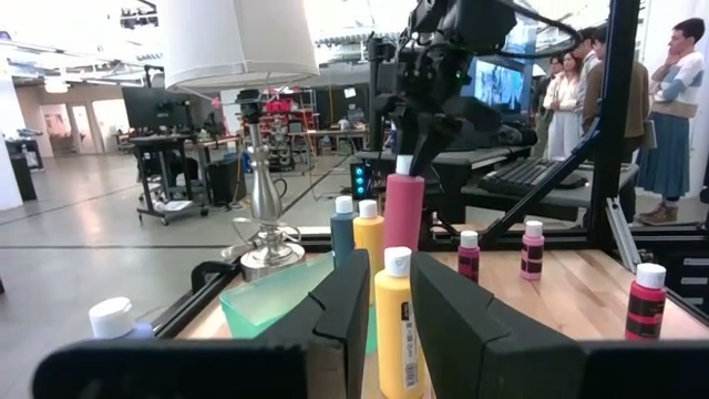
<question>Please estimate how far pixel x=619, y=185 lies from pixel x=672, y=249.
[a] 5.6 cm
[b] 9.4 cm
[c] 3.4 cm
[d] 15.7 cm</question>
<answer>[d] 15.7 cm</answer>
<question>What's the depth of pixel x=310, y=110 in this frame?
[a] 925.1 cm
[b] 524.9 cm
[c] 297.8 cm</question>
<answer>[b] 524.9 cm</answer>
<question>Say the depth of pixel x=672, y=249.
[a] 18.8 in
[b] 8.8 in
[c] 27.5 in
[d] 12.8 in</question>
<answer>[c] 27.5 in</answer>
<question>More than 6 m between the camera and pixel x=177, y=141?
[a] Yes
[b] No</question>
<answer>[b] No</answer>
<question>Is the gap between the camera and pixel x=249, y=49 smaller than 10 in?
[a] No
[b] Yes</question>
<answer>[a] No</answer>
